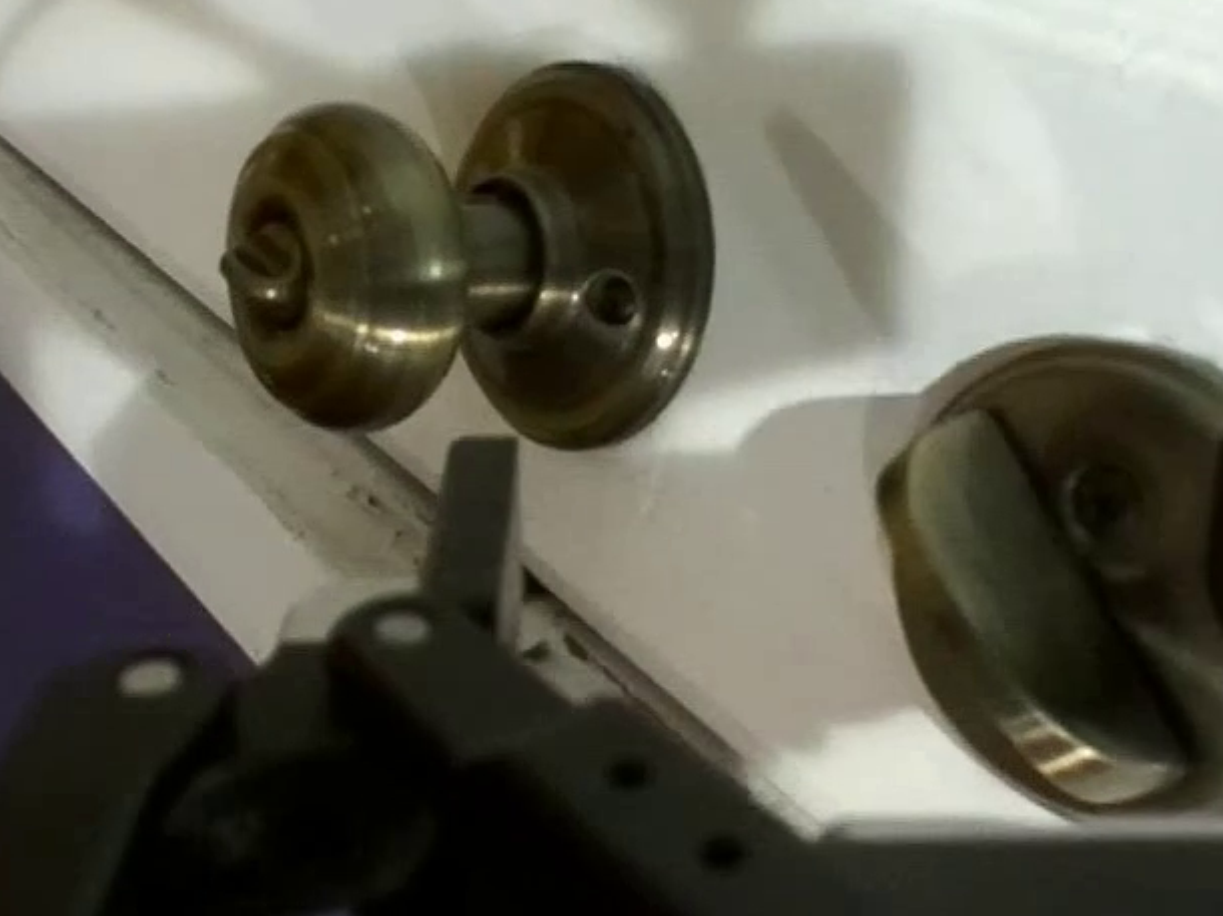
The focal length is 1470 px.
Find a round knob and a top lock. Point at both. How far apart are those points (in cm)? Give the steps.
Round knob: pixel (349, 269), depth ≈ 21.7 cm
Top lock: pixel (1045, 588), depth ≈ 17.9 cm
Difference in the image plane ≈ 10.0 cm
Depth difference = 21.7 − 17.9 = 3.8 cm
Total distance = √(difference in the image plane² + depth difference²) = √(10.0² + 3.8²) = 10.7 cm
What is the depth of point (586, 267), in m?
0.24
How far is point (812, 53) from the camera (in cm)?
22.3
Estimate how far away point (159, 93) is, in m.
0.39
